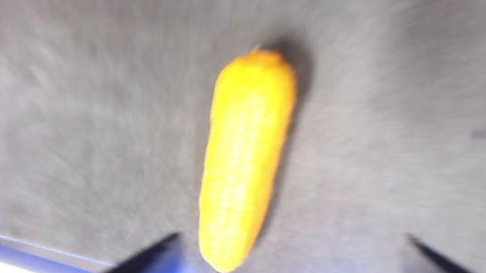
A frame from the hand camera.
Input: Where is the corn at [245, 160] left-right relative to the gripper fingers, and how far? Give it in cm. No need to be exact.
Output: 3 centimeters to the left or so.
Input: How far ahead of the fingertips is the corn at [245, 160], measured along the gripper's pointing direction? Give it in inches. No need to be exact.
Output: Estimated 4 inches.
